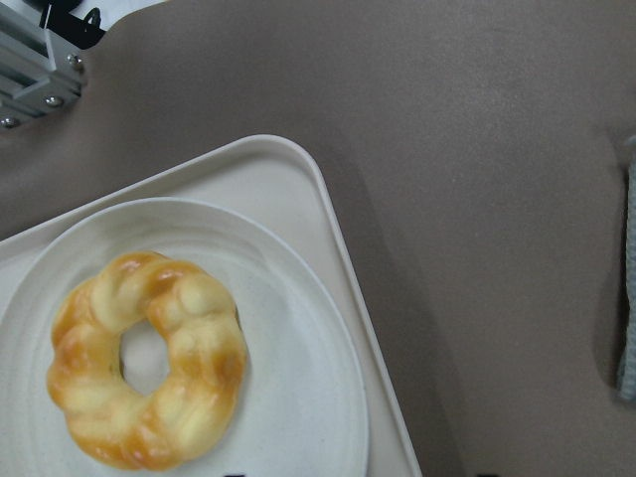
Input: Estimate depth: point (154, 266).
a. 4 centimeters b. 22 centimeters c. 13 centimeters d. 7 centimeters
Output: b.
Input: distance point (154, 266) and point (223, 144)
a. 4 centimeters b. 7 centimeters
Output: b.
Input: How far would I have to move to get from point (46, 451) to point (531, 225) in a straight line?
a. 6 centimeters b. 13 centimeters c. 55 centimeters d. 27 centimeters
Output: d.
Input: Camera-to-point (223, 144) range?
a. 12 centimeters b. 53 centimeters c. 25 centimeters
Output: c.
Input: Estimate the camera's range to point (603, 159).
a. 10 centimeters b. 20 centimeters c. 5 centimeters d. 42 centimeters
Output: b.
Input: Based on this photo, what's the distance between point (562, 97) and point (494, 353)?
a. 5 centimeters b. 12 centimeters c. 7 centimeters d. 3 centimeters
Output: b.
